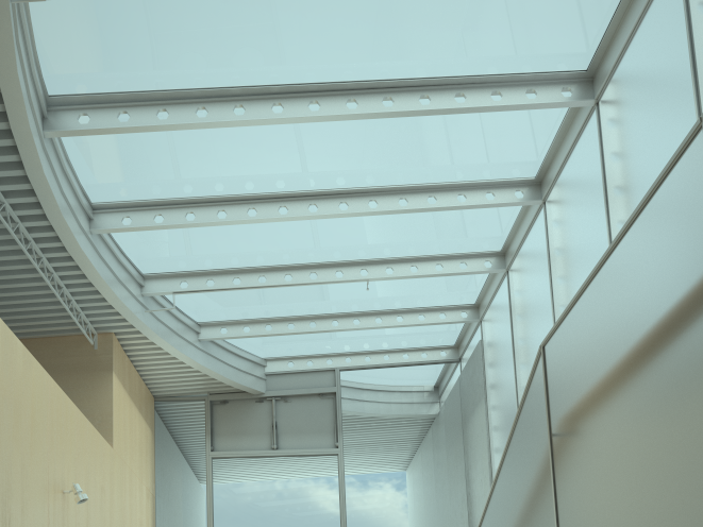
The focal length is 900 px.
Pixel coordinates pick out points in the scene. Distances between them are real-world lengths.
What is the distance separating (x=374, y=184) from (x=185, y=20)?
290 centimetres

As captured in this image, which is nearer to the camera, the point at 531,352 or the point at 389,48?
the point at 389,48

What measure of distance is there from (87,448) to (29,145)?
3.34m

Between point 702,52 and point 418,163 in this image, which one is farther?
point 418,163

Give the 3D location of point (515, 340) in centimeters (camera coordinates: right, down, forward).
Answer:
(192, 88, 1076)

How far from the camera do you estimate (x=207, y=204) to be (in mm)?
9453

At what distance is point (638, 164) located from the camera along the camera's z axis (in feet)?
23.3

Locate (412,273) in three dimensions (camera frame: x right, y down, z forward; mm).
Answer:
(724, 130, 11171)

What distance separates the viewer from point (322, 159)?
9.00 m

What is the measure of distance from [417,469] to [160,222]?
5.89 metres

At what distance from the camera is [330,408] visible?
14.0 meters

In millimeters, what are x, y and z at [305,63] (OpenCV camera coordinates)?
(-338, -1458, 7671)

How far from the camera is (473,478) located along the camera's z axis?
509 inches

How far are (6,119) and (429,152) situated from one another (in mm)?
3729

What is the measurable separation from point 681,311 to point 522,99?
5.96 meters

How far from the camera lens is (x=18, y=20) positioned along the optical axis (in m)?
6.72

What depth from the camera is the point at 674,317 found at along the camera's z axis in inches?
94.1

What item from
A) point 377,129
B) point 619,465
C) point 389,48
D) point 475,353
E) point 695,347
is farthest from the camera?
point 475,353

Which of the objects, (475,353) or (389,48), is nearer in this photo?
(389,48)

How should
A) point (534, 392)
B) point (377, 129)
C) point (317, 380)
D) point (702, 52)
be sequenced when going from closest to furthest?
point (534, 392), point (702, 52), point (377, 129), point (317, 380)

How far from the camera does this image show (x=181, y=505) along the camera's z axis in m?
13.2

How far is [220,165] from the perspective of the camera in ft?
29.2

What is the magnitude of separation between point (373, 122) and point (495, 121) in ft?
3.61
